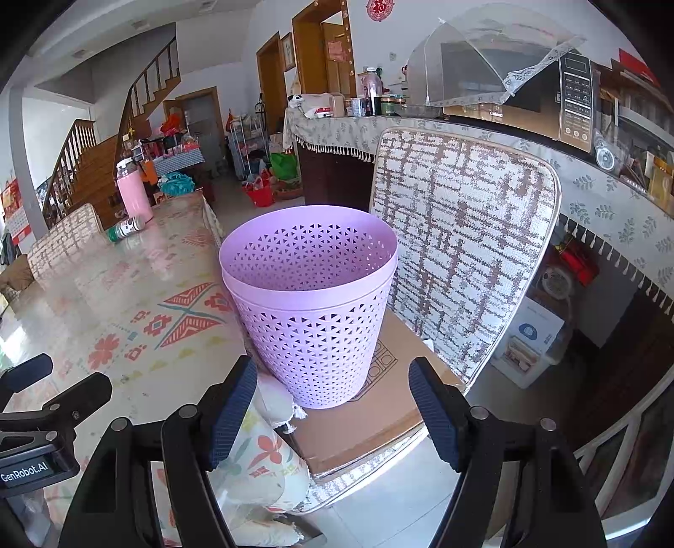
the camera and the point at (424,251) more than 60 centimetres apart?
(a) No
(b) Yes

a

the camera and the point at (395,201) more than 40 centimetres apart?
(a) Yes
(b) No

a

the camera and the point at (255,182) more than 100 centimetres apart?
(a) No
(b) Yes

b

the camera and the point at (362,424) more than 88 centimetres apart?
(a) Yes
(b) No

b

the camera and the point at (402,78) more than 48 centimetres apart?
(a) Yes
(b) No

a

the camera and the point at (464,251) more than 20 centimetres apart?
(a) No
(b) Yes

b

